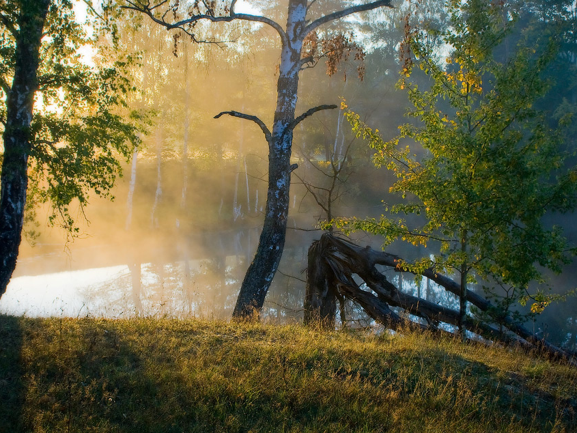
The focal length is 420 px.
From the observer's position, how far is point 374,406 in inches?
162

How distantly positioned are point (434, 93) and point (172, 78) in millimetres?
21783

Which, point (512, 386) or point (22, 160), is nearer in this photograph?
point (512, 386)

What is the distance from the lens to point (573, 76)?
33737mm

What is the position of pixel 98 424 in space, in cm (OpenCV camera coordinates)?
(-154, 168, 340)

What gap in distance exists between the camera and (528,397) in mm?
4743

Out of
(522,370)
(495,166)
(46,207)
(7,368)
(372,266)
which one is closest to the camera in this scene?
(7,368)

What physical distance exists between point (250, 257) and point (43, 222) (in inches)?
546

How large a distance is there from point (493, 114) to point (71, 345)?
23.5 feet

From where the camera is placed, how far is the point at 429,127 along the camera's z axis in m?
7.38

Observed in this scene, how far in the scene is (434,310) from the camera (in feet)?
29.6

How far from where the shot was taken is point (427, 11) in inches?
1466

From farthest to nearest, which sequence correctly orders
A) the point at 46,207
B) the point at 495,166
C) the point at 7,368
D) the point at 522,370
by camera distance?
the point at 46,207 → the point at 495,166 → the point at 522,370 → the point at 7,368

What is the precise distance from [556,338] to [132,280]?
15886 mm

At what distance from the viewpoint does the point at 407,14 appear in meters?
8.07

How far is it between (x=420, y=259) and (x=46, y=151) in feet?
25.4

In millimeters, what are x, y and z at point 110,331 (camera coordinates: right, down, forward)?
(-2481, 1601, 5849)

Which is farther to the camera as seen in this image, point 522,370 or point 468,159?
point 468,159

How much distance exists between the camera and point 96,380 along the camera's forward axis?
13.5 feet

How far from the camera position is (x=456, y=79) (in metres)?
7.74

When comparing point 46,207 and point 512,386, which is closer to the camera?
point 512,386

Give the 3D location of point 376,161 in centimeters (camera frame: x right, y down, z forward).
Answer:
(167, -104, 800)

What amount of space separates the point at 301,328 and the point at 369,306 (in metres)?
2.39
